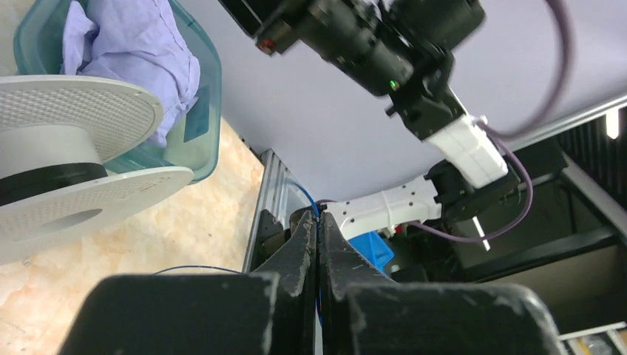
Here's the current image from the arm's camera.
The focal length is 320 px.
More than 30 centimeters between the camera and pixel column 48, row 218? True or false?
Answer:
false
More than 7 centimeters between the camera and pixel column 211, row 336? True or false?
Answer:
false
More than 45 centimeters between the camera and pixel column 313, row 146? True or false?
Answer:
true
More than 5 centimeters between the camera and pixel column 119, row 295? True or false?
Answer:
false
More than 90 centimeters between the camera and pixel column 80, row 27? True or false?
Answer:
false
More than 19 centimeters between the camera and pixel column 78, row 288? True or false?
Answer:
true
